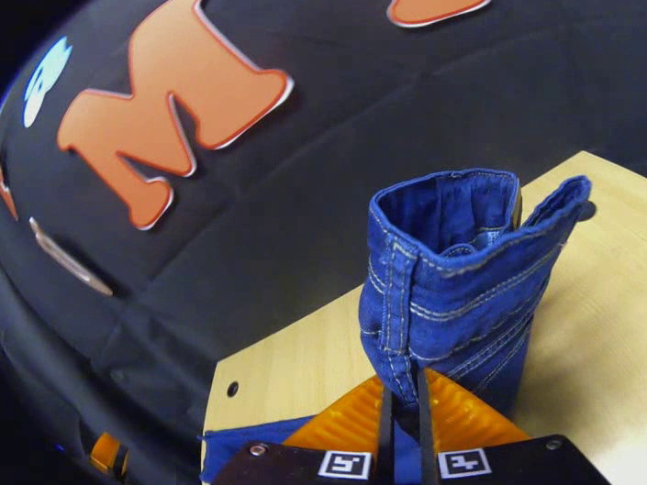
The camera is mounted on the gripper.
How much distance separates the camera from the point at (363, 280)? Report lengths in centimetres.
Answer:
54.7 centimetres
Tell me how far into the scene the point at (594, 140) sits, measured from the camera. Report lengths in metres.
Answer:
0.331 metres
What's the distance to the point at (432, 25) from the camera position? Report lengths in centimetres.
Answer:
25.9 centimetres
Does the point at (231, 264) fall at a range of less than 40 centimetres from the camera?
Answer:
No
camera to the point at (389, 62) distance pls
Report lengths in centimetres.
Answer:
30.0 centimetres
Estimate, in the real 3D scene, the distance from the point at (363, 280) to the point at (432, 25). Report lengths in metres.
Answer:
0.496 metres
